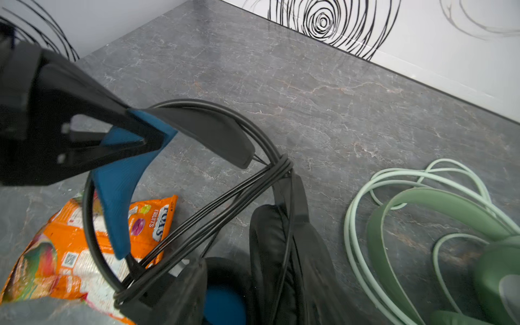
1. Measuring horizontal pixel position from the image's left edge, is the mint-green headphones located at column 461, row 209 farther from that edge than the orange snack packet located at column 55, row 270?
yes
2. Which way would a fan aimed from the orange snack packet located at column 55, row 270 at the mint-green headphones located at column 461, row 209 push the air, right or left as seen by the camera?
right
